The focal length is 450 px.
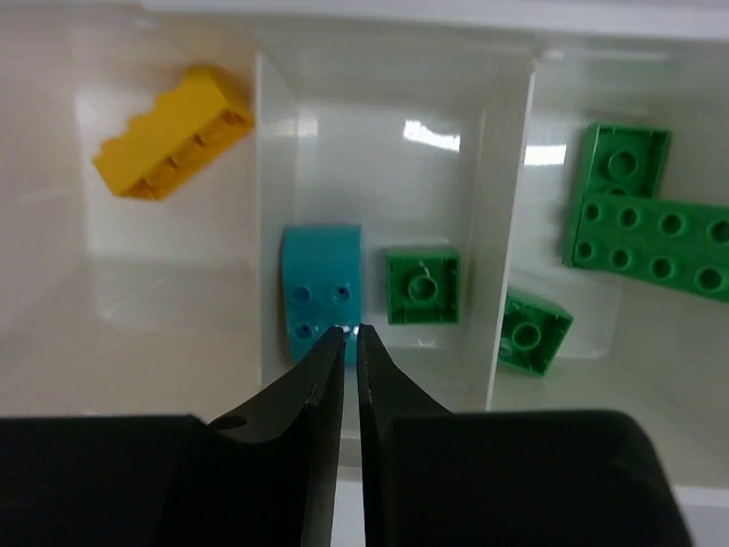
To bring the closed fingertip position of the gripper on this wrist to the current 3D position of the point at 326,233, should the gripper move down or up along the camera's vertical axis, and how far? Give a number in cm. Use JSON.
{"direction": "up", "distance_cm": 3.7}

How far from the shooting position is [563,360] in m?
0.229

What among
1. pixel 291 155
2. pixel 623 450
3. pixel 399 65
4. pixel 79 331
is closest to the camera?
pixel 623 450

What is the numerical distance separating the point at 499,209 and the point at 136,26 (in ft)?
0.438

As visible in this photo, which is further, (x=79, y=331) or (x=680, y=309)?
(x=79, y=331)

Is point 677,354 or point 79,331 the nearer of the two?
point 677,354

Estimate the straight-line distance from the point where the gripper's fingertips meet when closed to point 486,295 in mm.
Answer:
59

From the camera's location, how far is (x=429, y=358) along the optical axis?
234 mm

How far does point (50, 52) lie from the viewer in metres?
0.171

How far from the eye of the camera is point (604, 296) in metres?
0.218

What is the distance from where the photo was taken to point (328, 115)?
20.2cm

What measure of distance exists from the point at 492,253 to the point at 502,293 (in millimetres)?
21

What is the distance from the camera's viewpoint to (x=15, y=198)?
186 millimetres

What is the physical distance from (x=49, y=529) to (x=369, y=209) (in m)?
0.191

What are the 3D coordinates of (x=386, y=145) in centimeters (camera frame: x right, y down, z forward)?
(0.9, -6.0, 20.5)

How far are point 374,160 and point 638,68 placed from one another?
0.106 m

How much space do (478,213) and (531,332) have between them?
59 millimetres

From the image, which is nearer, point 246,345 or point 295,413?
point 295,413

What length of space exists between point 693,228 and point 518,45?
87 millimetres

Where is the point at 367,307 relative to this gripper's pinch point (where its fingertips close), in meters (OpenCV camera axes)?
(0.006, -0.004, 0.076)

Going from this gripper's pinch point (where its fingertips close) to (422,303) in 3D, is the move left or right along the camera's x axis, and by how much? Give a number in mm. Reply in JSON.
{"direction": "right", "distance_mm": 30}

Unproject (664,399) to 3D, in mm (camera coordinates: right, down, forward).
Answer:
(123, 50, 183)

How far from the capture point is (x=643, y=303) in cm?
20.0

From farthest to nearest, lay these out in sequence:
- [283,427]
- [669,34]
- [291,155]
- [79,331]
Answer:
[79,331]
[291,155]
[669,34]
[283,427]

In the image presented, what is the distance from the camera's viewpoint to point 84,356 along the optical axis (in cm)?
22.2

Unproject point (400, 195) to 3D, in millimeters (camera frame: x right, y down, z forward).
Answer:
(16, -38, 211)

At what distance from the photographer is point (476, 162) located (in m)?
0.205
